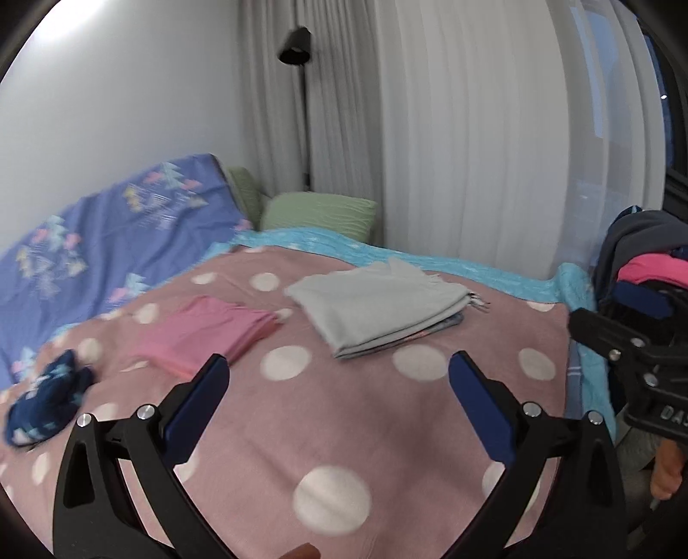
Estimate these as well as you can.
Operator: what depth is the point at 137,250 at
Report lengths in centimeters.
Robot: About 81.7 centimeters.
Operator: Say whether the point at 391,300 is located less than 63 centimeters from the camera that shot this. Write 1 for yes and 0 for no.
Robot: 1
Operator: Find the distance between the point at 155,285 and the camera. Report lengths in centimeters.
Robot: About 81.5 centimeters.
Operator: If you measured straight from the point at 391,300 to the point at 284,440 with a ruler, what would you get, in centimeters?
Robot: About 24.8 centimeters.
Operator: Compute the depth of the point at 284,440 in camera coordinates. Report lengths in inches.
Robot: About 9.4 inches.
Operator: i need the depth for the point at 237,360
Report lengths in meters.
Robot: About 0.362 meters.
